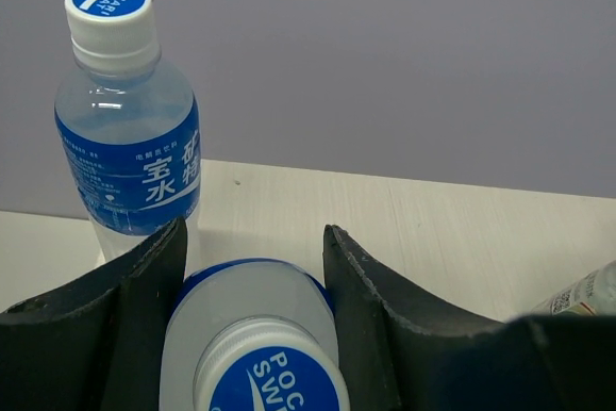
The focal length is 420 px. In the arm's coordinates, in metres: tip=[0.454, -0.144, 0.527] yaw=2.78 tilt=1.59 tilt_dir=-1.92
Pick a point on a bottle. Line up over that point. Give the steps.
Bottle: pixel (128, 121)
Spot straight below the gripper: (223, 369)
Gap right in the image: about -0.055 m
Gap up in the image: about 0.042 m
Image right, in the arm's axes = (cos(yaw), sin(yaw)) = (cos(2.78), sin(2.78)) = (-0.935, 0.354)
Image up, in the arm's axes = (-sin(yaw), cos(yaw)) = (-0.354, -0.935)
Move = gap right * image right + gap up * image up = -0.055 * (-0.935, 0.354) + 0.042 * (-0.354, -0.935) = (0.037, -0.059) m
Target = tip + move = (0.454, -0.144) + (0.037, -0.059) = (0.491, -0.203) m
Length of the move = sqrt(0.037^2 + (-0.059)^2) = 0.070 m
Lined up before the move (within 0.02 m)? 0.070 >= 0.02, so no
